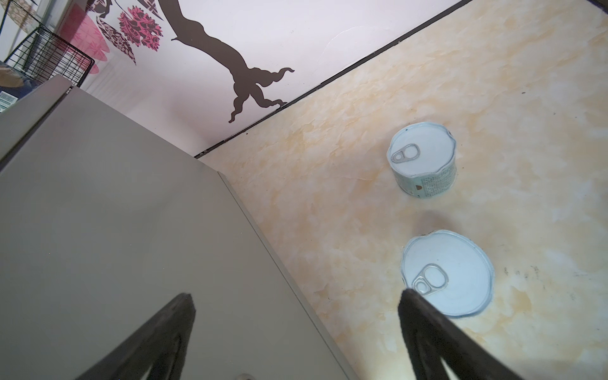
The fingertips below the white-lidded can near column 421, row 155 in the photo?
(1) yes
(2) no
(1) yes
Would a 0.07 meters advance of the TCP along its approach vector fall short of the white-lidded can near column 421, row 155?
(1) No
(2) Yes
(2) Yes
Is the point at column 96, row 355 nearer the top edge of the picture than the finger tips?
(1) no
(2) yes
(1) no
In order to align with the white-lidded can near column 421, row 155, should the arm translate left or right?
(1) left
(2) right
(2) right
